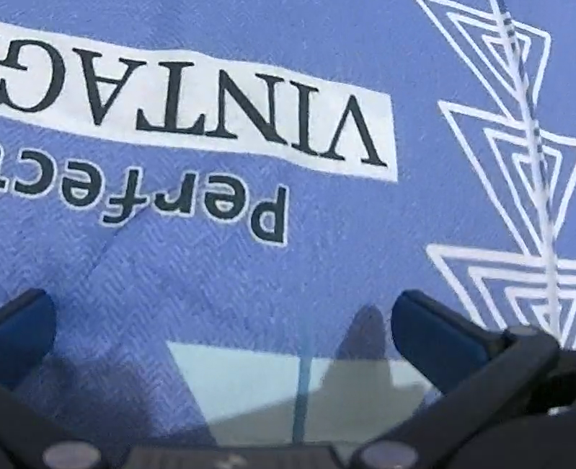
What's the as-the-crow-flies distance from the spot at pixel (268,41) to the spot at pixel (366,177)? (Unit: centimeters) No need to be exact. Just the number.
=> 6
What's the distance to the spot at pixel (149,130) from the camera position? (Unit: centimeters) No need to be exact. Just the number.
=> 16
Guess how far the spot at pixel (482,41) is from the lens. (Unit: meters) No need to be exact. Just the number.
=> 0.22
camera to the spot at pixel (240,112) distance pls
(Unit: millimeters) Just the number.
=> 167
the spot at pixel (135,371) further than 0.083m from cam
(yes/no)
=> Yes
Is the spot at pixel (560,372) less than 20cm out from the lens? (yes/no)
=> Yes
